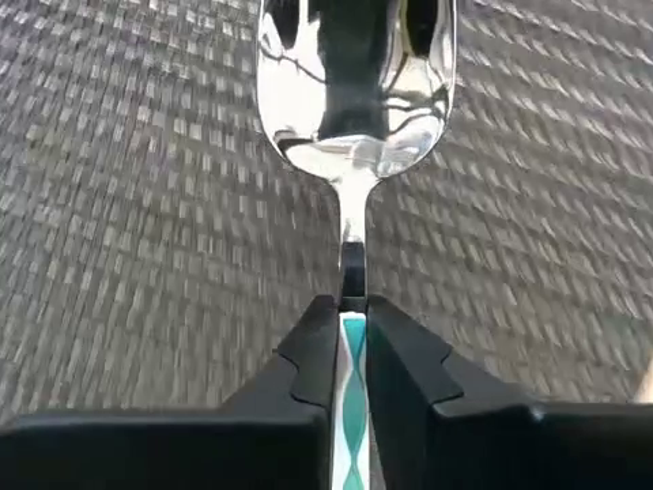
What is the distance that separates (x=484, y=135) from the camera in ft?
0.403

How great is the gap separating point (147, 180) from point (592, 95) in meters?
0.126

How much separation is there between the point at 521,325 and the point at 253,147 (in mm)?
93

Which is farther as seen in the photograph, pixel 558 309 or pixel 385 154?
pixel 558 309

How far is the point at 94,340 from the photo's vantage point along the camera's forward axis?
133 mm

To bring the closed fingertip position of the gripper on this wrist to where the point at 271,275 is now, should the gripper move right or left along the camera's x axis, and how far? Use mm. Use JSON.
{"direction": "left", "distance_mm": 24}

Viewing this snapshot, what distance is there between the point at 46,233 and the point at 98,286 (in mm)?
22

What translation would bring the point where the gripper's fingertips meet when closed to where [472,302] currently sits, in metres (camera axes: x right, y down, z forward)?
(0.034, -0.002, 0.019)

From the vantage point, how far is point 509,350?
0.428ft

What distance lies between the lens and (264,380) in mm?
66

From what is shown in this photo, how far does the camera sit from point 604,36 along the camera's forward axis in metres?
0.119

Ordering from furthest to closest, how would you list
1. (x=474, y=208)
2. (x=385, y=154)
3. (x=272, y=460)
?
1. (x=474, y=208)
2. (x=385, y=154)
3. (x=272, y=460)

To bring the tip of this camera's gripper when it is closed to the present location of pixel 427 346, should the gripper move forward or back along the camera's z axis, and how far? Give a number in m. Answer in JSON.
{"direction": "back", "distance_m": 0.032}

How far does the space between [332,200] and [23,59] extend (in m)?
0.097

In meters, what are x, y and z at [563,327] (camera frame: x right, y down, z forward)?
(0.069, 0.024, 0.130)

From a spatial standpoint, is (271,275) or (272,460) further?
(271,275)

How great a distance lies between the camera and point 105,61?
122 millimetres

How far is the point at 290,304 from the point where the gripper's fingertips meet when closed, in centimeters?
2.8

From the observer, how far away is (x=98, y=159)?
126 mm

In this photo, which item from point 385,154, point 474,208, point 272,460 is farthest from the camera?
point 474,208

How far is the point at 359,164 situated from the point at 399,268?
1.50 inches

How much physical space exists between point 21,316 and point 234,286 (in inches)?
2.64

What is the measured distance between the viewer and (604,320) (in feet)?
0.423

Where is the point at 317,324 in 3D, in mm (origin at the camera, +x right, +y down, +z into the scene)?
(-2, 15, 86)

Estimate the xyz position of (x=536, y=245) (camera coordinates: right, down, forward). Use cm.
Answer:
(6.0, 0.0, 12.7)

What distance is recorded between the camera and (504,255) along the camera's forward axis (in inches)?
5.00
